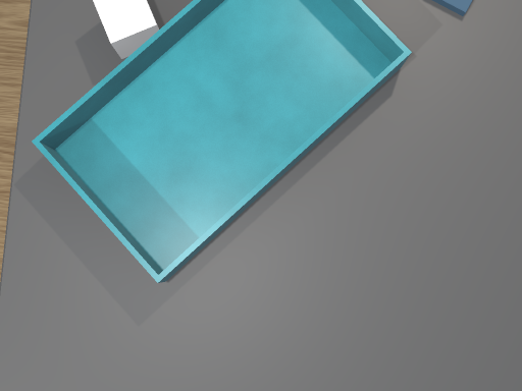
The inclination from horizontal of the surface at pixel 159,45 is 90 degrees.
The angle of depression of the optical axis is 84 degrees.
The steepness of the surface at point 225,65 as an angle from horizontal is 0 degrees.
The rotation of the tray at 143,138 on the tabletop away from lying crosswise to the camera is 42 degrees.
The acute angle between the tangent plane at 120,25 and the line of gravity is 90 degrees.
